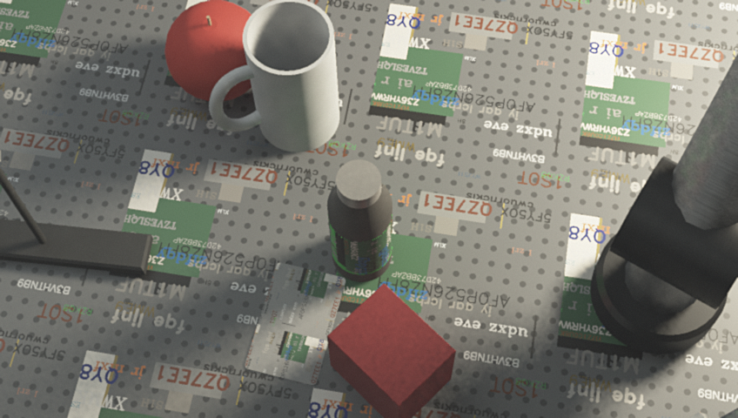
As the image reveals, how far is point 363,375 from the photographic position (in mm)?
787

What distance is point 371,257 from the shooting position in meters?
0.84

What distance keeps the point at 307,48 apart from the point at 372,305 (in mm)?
220

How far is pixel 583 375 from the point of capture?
0.84 m

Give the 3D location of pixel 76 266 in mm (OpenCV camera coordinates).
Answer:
(-220, 43, 878)

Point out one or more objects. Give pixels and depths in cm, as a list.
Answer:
- card (295,324): 86.1 cm
- bottle (360,222): 78.9 cm

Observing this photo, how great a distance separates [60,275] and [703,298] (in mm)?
466

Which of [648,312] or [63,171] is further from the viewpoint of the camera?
[63,171]

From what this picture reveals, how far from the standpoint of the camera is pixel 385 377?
2.546ft

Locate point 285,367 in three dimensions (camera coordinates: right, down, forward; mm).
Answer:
(-60, 115, 847)

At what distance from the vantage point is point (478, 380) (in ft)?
2.76

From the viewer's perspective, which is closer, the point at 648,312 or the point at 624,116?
the point at 648,312

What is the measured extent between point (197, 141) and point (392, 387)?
10.92 inches

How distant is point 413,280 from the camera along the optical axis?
0.88 metres

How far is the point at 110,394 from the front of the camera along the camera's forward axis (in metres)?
0.84

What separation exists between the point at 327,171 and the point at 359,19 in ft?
0.47

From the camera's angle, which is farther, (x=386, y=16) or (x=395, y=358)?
(x=386, y=16)

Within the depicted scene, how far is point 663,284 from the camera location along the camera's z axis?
0.78 metres
